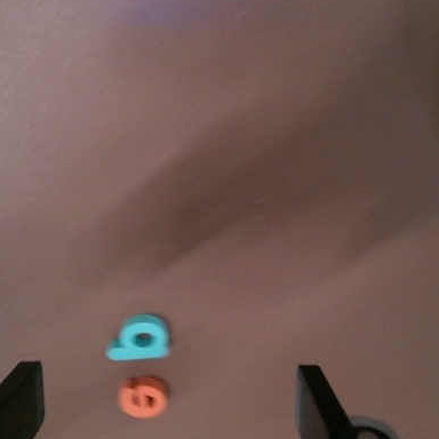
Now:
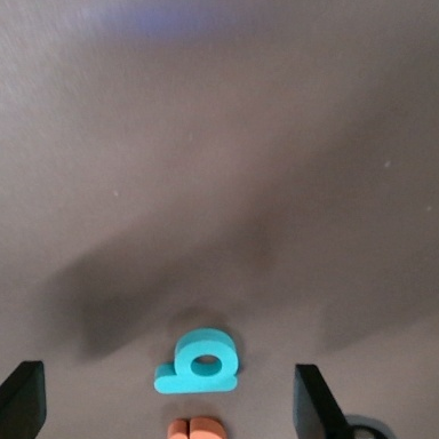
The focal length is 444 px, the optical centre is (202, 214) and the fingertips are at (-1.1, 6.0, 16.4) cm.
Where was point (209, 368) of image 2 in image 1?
[147, 341]
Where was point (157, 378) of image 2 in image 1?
[108, 350]
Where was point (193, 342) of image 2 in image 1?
[134, 324]
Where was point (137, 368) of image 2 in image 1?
[95, 342]
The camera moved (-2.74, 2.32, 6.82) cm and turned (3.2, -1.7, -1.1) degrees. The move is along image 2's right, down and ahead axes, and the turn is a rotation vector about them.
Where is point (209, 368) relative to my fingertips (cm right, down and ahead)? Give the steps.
Match in image 1: (147, 341)
Lens distortion: small
Without the rotation = (147, 341) rotated by (-3.2, 1.7, 1.1) degrees = (157, 367)
Disparity in x = 157 - 209 = -52 px
Pixels from centre = 157 - 202 = -45 px
Depth = (focal length * move right - pixels from centre * move ahead) / disparity = (444 * (-2.74) - (-45) * 6.82) / (-52) = (-1216.56 - (-306.9)) / (-52) = -909.66 / (-52) = 17.5 cm
Right of the camera = (x - centre x) * depth / focal length = (209 - 202) * 17.5 / 444 = 0.3 cm
Down from the camera = (y - centre y) * depth / focal length = (368 - 214) * 17.5 / 444 = 6.1 cm
From the fingertips = (right, down, depth) - fingertips = (0.3, 6.1, 17.5) - (-1.1, 6.0, 16.4) = (1.4, 0.1, 1.1) cm
Between the fingers? maybe
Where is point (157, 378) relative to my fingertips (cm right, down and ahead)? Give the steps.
Match in image 1: (108, 350)
Lens distortion: small
Without the rotation = (108, 350) rotated by (-3.2, 1.7, 1.1) degrees = (117, 375)
Disparity in x = 117 - 157 = -40 px
Pixels from centre = 117 - 202 = -85 px
Depth = (focal length * move right - pixels from centre * move ahead) / disparity = (444 * (-2.74) - (-85) * 6.82) / (-40) = (-1216.56 - (-579.7)) / (-40) = -636.86 / (-40) = 15.9 cm
Right of the camera = (x - centre x) * depth / focal length = (157 - 202) * 15.9 / 444 = -1.6 cm
Down from the camera = (y - centre y) * depth / focal length = (378 - 214) * 15.9 / 444 = 5.9 cm
From the fingertips = (right, down, depth) - fingertips = (-1.6, 5.9, 15.9) - (-1.1, 6.0, 16.4) = (-0.5, -0.1, -0.5) cm
Between the fingers? yes
